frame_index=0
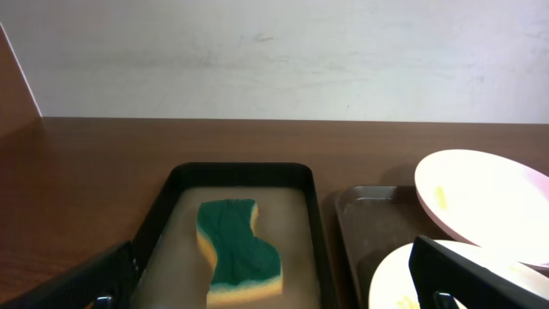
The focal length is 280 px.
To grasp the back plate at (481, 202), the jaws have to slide right.
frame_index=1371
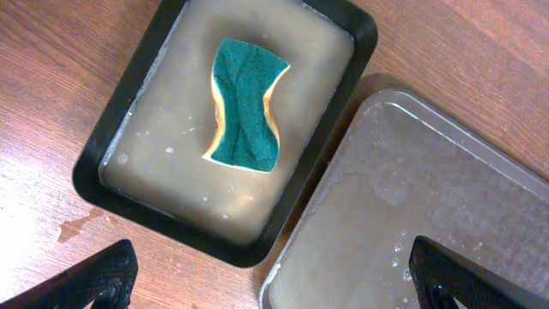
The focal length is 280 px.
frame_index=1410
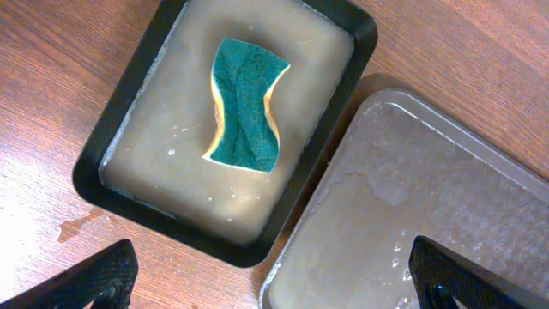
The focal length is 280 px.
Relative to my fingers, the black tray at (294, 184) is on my right.
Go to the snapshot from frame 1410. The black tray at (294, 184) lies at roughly 11.4 in from the camera.
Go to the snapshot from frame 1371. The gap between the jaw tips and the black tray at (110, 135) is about 8.9 in.
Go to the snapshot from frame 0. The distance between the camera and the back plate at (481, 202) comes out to 14.8 in.
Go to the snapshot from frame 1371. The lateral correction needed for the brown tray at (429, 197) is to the right.
